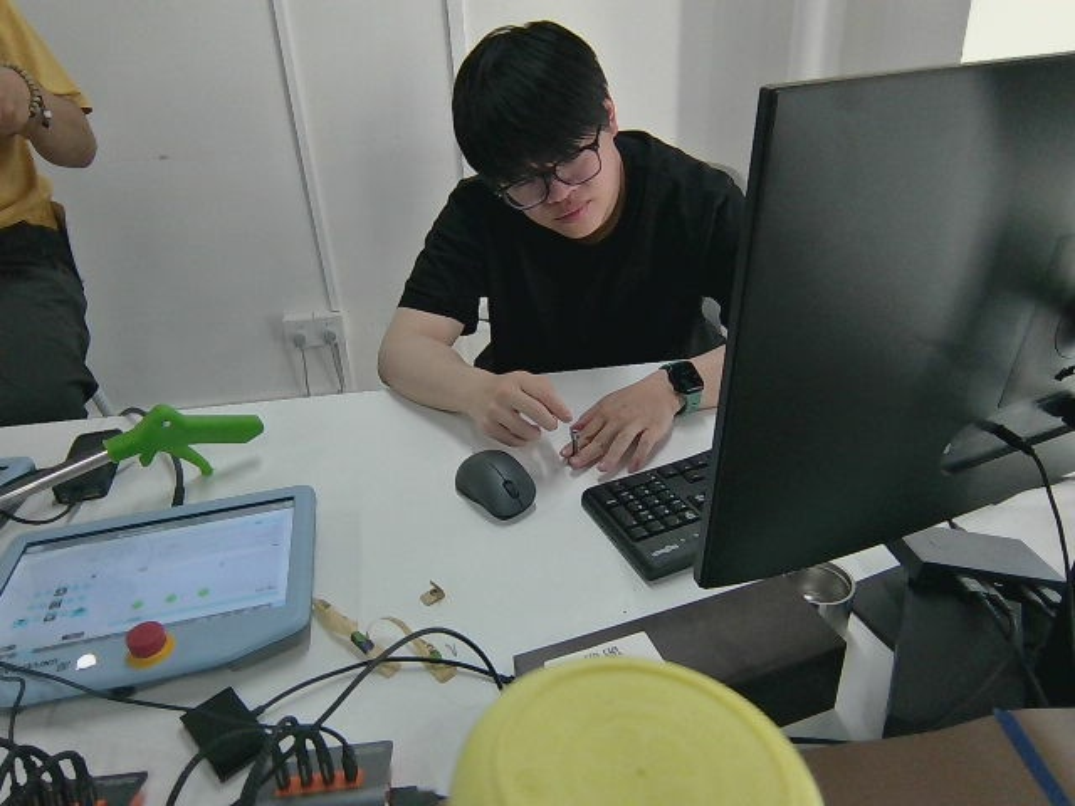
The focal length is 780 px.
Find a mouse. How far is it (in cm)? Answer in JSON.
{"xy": [491, 477], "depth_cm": 82.0}
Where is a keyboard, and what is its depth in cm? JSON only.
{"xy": [647, 511], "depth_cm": 77.8}
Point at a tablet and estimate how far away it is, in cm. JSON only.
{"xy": [136, 600], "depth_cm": 68.7}
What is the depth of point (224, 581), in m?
0.700
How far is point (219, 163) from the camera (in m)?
2.040
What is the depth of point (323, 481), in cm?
88.4
